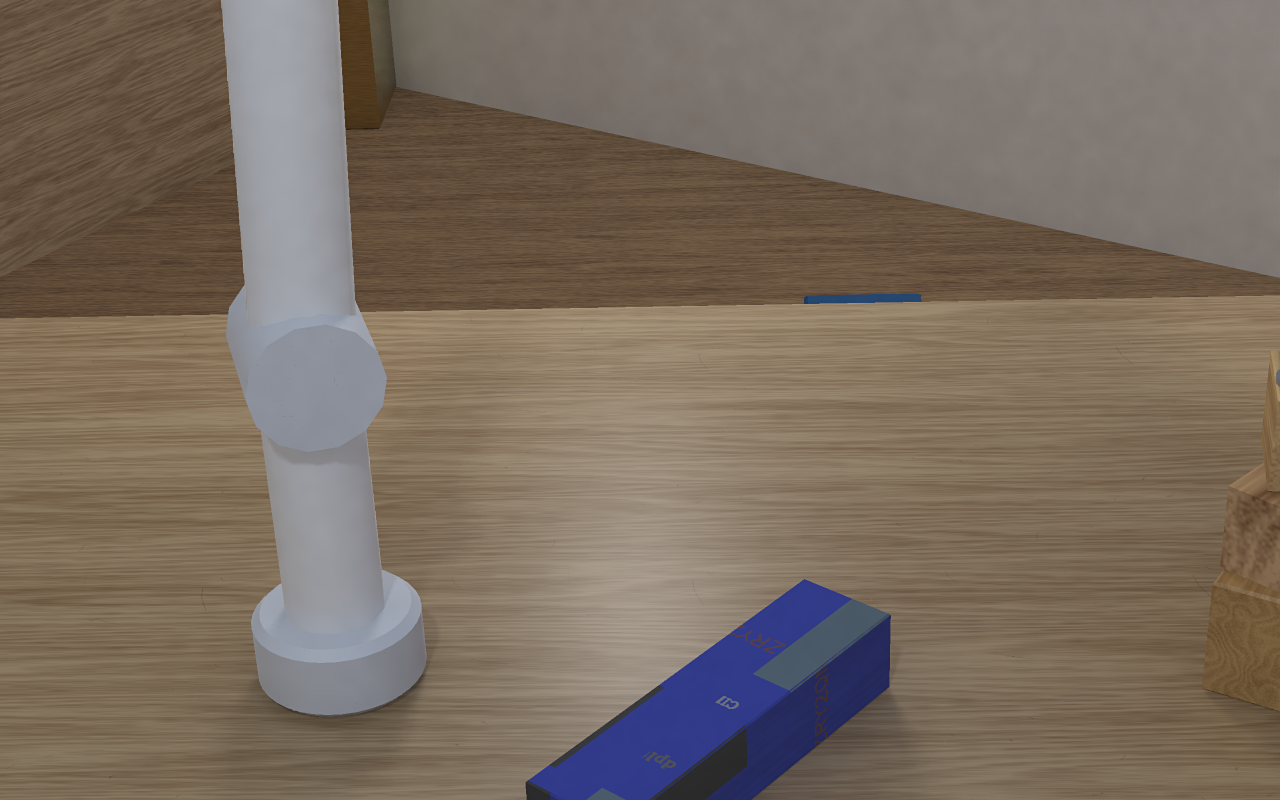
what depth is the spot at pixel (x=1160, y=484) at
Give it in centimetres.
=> 109.2 centimeters
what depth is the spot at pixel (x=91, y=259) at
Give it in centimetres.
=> 365.0 centimeters
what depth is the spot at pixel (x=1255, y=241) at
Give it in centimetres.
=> 341.8 centimeters
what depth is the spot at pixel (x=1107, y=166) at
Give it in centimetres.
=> 350.9 centimeters
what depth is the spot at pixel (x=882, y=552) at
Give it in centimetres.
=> 104.7 centimeters
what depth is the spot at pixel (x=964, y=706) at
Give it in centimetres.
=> 93.9 centimeters
